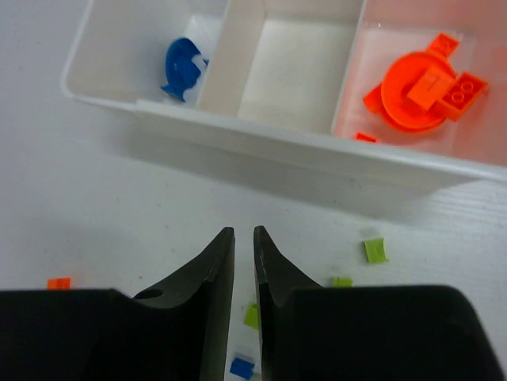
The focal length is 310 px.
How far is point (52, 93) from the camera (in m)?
0.331
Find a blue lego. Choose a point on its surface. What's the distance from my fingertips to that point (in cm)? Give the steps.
Where the fingertips would meet: pixel (244, 233), depth ≈ 14.9 cm
Blue lego: pixel (182, 71), depth ≈ 26.4 cm
Forward = object depth − fingertip depth = 26.4 − 14.9 = 11.5 cm
Right of the fingertips ≈ -5.6 cm
Down from the fingertips ≈ -12.1 cm
Distance = √(forward² + right² + down²) = √(11.5² + (-5.6)² + (-12.1)²) = 17.6 cm
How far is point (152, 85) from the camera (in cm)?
27.0
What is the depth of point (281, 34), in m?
0.263
